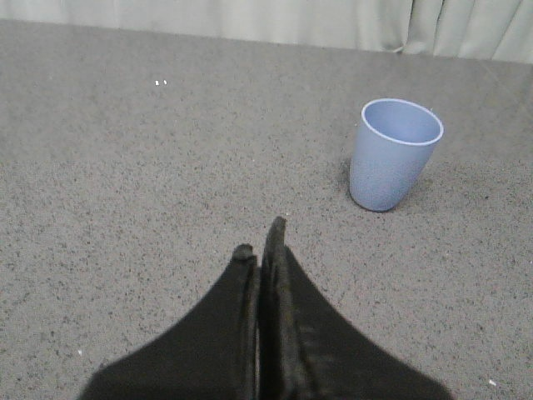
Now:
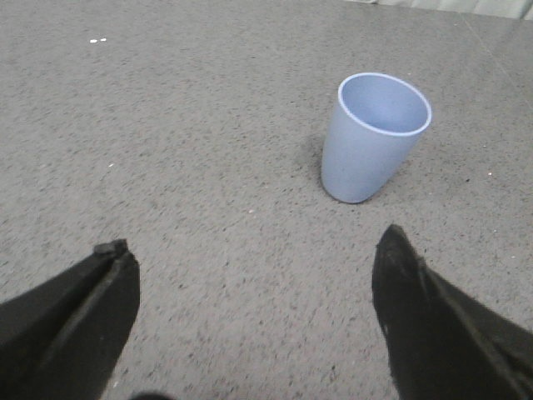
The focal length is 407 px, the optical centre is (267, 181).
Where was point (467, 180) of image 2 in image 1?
[486, 197]
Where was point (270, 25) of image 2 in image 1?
[305, 70]
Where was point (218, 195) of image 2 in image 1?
[259, 200]
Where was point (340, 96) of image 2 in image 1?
[363, 116]
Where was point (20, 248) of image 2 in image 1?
[98, 234]
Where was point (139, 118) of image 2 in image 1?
[194, 141]
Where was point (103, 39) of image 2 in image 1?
[165, 82]
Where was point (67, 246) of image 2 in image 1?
[136, 234]
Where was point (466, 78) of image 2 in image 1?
[485, 113]
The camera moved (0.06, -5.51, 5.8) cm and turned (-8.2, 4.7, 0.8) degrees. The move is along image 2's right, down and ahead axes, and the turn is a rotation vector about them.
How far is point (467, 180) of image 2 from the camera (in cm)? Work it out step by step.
In image 1: (486, 197)
Lens distortion: small
Corrected for the turn = (486, 197) rotated by (8.2, -4.7, -0.8) degrees = (445, 136)
Disparity in y = 136 - 180 = -44 px
Pixels from centre = 136 - 181 = -45 px
Depth = (focal length × move down - pixels from centre × move ahead) / disparity = (407 × (-5.51) - (-45) × 5.8) / (-44) = (-2242.57 - (-261)) / (-44) = -1981.57 / (-44) = 45.0 cm
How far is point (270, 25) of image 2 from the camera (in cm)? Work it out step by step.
In image 1: (305, 70)
Lens distortion: small
Corrected for the turn = (305, 70) rotated by (8.2, -4.7, -0.8) degrees = (270, 5)
Disparity in y = 5 - 25 = -20 px
Pixels from centre = 5 - 181 = -176 px
Depth = (focal length × move down - pixels from centre × move ahead) / disparity = (407 × (-5.51) - (-176) × 5.8) / (-20) = (-2242.57 - (-1020.8)) / (-20) = -1221.77 / (-20) = 61.1 cm
